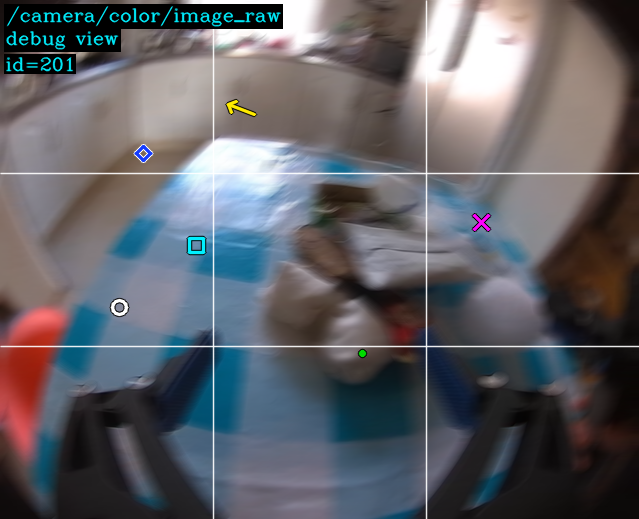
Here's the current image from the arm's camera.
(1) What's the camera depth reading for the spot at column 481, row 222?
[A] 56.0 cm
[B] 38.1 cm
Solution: B
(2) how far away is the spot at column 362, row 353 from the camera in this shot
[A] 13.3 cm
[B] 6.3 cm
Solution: A
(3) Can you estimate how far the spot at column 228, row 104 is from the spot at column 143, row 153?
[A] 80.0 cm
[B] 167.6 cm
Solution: A
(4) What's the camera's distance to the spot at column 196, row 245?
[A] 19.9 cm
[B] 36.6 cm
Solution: A
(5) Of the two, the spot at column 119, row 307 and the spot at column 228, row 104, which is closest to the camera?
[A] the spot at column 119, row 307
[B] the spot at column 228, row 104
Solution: A
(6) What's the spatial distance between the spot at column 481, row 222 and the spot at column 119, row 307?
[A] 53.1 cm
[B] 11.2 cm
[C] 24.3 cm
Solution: A
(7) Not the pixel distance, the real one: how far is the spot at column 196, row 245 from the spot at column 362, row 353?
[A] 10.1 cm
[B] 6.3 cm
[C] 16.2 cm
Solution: C
